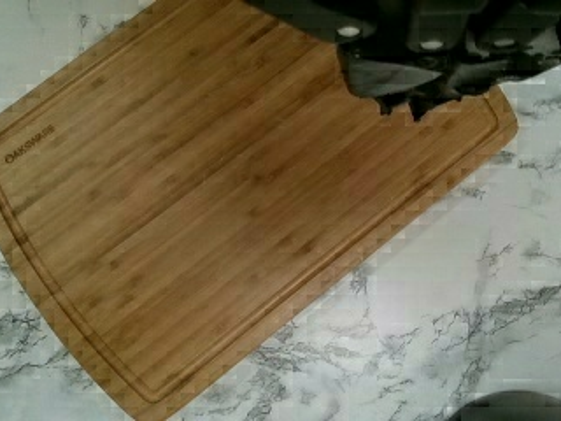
Q: What is the depth value of the spot at x=183, y=227?
Options: 160 mm | 95 mm | 269 mm | 452 mm
A: 452 mm
Q: What is the depth value of the board at x=218, y=202?
Options: 454 mm | 281 mm
A: 454 mm
Q: What is the depth value of the spot at x=481, y=130?
Options: 451 mm | 225 mm
A: 451 mm
Q: What is the depth value of the spot at x=69, y=269?
Options: 453 mm | 1357 mm | 261 mm | 784 mm
A: 453 mm
Q: What is the depth value of the spot at x=174, y=58?
Options: 479 mm | 811 mm
A: 479 mm
Q: What is the depth value of the spot at x=46, y=178?
Options: 300 mm | 468 mm
A: 468 mm
